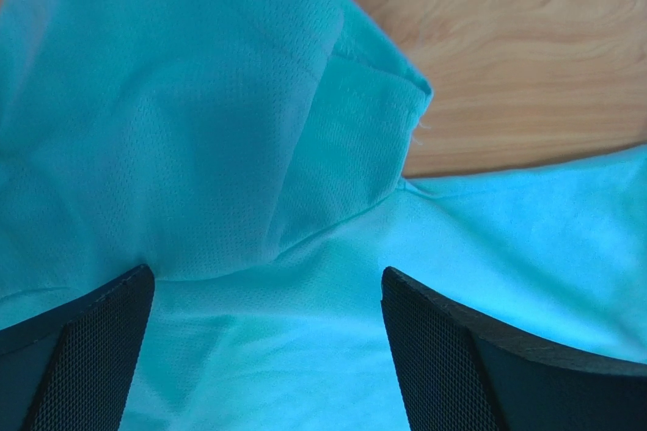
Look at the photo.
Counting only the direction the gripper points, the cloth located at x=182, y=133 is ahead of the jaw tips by 3.1 cm.
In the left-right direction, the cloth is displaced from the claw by 2.9 cm to the left.
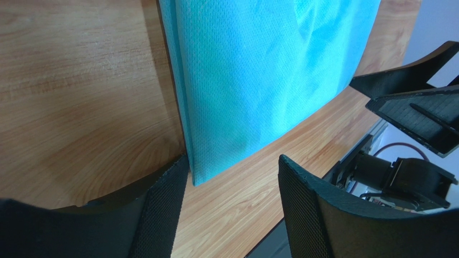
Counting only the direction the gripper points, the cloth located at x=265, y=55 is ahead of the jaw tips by 5.0 cm.
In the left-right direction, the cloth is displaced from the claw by 2.1 cm to the right.
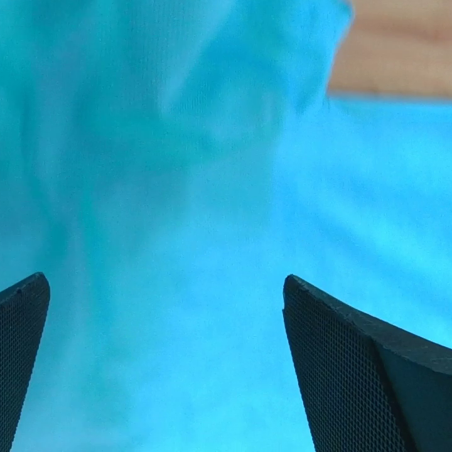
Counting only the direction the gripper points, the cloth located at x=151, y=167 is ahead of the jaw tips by 6.3 cm.
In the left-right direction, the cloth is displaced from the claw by 0.7 cm to the left.
